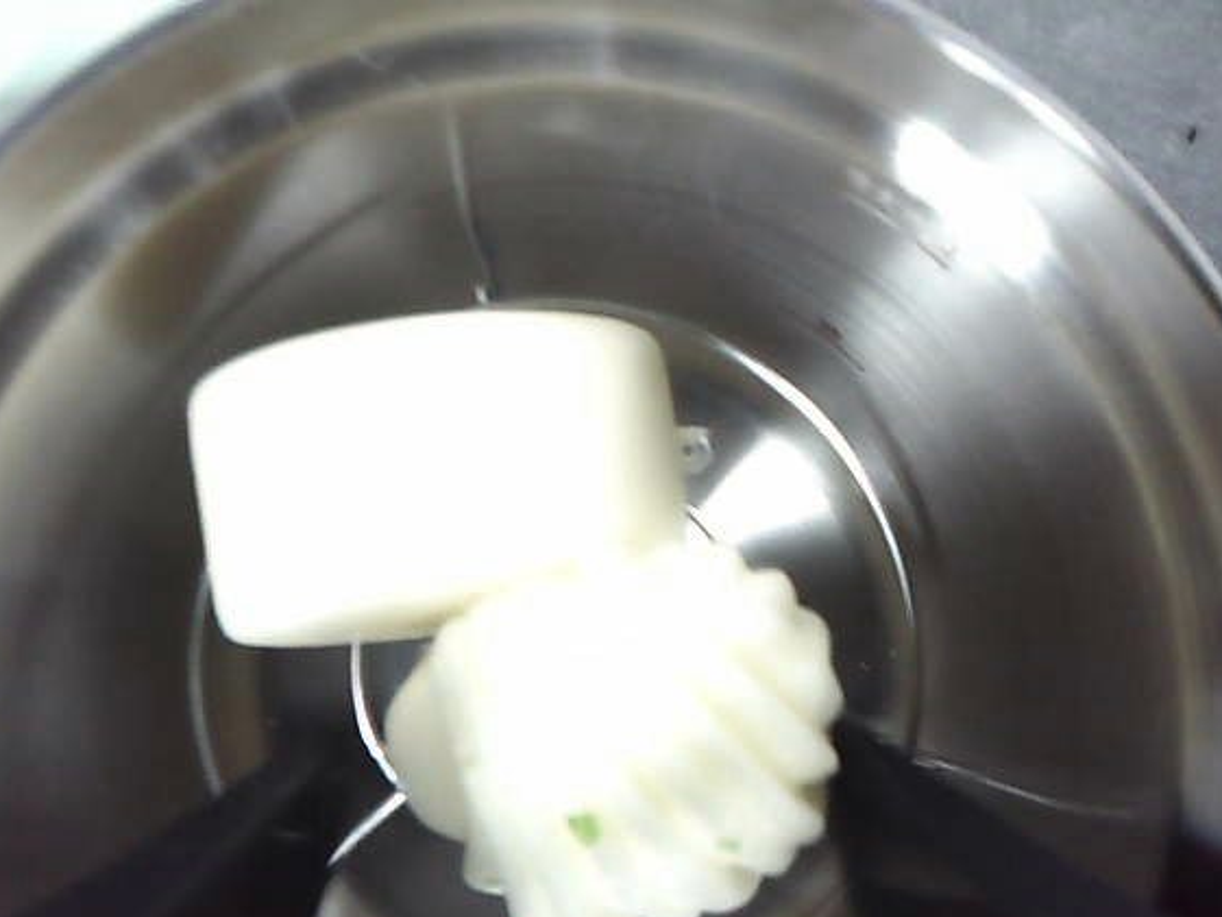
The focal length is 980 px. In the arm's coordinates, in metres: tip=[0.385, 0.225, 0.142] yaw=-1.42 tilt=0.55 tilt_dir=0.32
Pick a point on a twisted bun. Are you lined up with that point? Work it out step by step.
Twisted bun: at (621, 741)
Going straight down, the gripper lands at: (593, 755)
Offset right in the image ~ 0.006 m
Offset up in the image ~ 0.003 m
Image right, in the arm's axes = (cos(yaw), sin(yaw)) = (cos(-1.42), sin(-1.42)) = (0.150, -0.989)
Image up, in the arm's axes = (-sin(yaw), cos(yaw)) = (0.989, 0.150)
Move = offset right * image right + offset up * image up = 0.006 * (0.150, -0.989) + 0.003 * (0.989, 0.150) = (0.004, -0.005) m
Target = tip + move = (0.385, 0.225) + (0.004, -0.005) = (0.389, 0.220) m
Length of the move = sqrt(0.004**2 + (-0.005)**2) = 0.006 m
Lined up (within 0.02 m)? 0.006 < 0.02, so yes
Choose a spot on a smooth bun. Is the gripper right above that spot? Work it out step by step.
Smooth bun: at (425, 469)
Going straight down, the gripper lands at: (593, 755)
Offset right in the image ~ -0.016 m
Offset up in the image ~ 0.032 m
Image right, in the arm's axes = (cos(yaw), sin(yaw)) = (cos(-1.42), sin(-1.42)) = (0.150, -0.989)
Image up, in the arm's axes = (-sin(yaw), cos(yaw)) = (0.989, 0.150)
Move = offset right * image right + offset up * image up = -0.016 * (0.150, -0.989) + 0.032 * (0.989, 0.150) = (0.029, 0.021) m
Target = tip + move = (0.385, 0.225) + (0.029, 0.021) = (0.414, 0.246) m
Length of the move = sqrt(0.029**2 + 0.021**2) = 0.036 m
Lined up (within 0.02 m)? 0.036 >= 0.02, so no
